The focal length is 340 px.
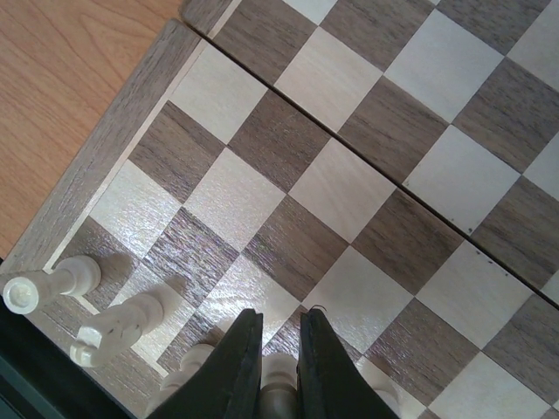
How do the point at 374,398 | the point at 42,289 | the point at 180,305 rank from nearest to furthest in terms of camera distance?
1. the point at 374,398
2. the point at 42,289
3. the point at 180,305

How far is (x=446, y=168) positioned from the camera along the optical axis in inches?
4.88

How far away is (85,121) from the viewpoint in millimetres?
171

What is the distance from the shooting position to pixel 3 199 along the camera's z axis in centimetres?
17.8

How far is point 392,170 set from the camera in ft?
0.415

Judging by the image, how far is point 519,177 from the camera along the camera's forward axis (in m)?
0.121

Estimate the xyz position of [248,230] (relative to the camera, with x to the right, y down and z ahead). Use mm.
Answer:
(-12, 8, 135)

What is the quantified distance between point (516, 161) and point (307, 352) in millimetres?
105

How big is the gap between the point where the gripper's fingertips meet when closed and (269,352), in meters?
0.047

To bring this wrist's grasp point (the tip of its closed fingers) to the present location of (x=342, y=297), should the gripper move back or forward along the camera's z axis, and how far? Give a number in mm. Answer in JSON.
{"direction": "forward", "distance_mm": 35}

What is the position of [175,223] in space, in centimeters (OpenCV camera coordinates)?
(-4.2, 0.6, 13.9)

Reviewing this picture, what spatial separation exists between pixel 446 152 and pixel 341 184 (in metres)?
0.040

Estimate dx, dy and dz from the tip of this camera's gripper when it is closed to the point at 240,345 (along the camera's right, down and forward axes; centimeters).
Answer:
(-0.9, -0.7, -2.7)

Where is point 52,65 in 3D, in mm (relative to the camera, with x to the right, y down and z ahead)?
(-116, -73, 172)

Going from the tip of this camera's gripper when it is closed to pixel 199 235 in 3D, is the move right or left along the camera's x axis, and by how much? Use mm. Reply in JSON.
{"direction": "left", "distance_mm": 33}

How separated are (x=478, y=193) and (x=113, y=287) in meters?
0.149

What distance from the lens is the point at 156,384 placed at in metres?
0.144

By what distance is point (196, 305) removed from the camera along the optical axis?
14.0 cm

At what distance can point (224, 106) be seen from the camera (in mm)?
134

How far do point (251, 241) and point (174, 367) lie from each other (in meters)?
0.063

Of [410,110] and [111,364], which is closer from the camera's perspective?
[410,110]

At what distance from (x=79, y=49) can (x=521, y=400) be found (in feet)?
0.804

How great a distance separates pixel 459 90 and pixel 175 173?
11.2cm

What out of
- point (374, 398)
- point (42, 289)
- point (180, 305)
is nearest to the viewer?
point (374, 398)

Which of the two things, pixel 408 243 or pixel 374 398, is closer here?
pixel 374 398

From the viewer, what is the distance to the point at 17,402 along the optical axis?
18.4 cm

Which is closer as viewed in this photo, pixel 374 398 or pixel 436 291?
pixel 374 398
